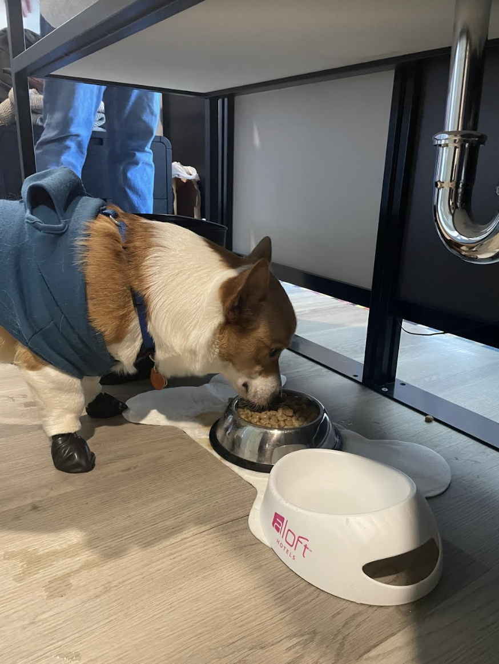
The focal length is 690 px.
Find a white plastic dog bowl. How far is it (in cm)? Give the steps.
Pixel: (352, 527)
Endpoints: (270, 478), (438, 578)
Apparent span = sqrt((438 - 270)**2 + (578 - 478)**2) = 196 px
True span ~ 24.3 cm
Depth = focal length * true span / apparent span = 690 * 24.3 / 196 = 85.5 cm
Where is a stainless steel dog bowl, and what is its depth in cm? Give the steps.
Pixel: (269, 440)
Endpoints: (211, 443), (338, 431)
Apparent span = sqrt((338 - 211)**2 + (443 - 431)**2) = 128 px
True span ~ 19.4 cm
Depth = focal length * true span / apparent span = 690 * 19.4 / 128 = 104.6 cm
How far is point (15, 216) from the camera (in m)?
0.99
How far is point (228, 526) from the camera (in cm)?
92.5
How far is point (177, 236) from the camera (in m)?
1.02
